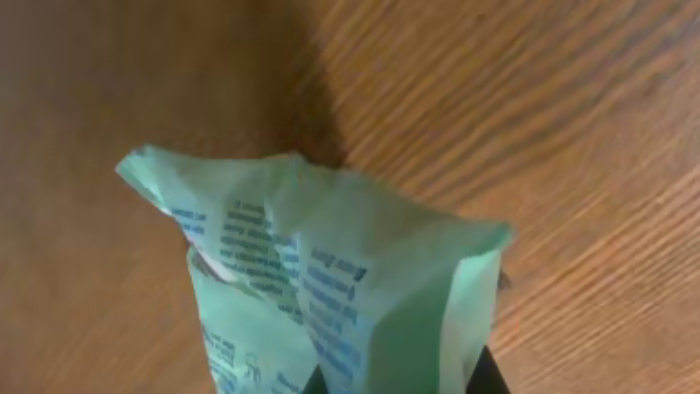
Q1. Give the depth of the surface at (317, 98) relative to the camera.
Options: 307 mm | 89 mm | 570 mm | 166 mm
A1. 166 mm

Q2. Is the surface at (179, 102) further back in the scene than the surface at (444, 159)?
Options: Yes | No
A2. Yes

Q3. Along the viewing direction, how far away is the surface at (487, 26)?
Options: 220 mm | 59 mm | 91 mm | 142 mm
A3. 142 mm

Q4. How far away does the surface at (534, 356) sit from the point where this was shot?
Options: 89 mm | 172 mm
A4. 172 mm

